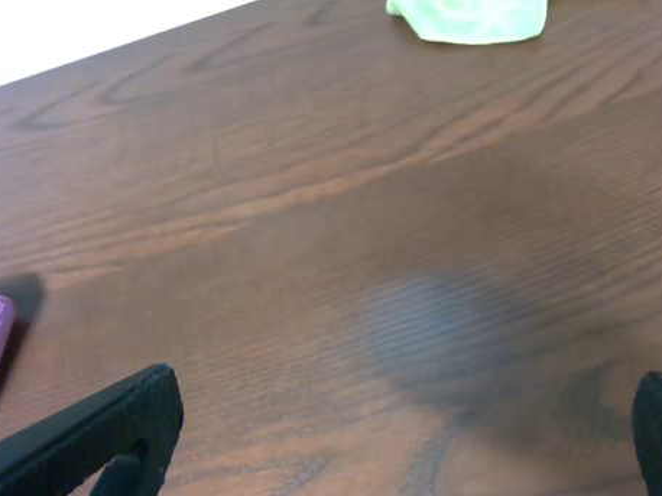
Q1. What's the horizontal offset of the green cloth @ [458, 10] from the tool tip in this view?
a) 5.1 cm to the left b) 5.1 cm to the right
A1. b

Q2. Is the green cloth still farther away than 90 cm along the line the tool tip is pointing?
a) No b) Yes
A2. a

Q3. Quick one: in the hand's frame, is the green cloth up or down from the tool line, and how far?
a) 8.0 cm down b) 8.0 cm up
A3. b

